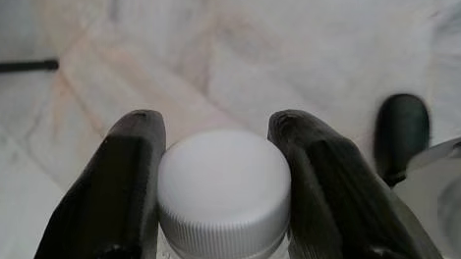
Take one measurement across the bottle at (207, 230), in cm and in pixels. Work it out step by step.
Physical size ≈ 2.4 cm
Endpoints: (161, 230), (286, 230)
Apparent size = 286 - 161 = 125 px
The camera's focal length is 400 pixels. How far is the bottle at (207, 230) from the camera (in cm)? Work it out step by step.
Depth = focal length * physical size / apparent size = 400 * 2.4 / 125 = 7.7 cm
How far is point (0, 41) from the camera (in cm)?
85.1
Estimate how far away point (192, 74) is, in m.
0.686
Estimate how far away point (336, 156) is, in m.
0.071
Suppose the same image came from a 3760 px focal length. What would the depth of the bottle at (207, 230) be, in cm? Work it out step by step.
Depth = focal length * physical size / apparent size = 3760 * 2.4 / 125 = 72.2 cm
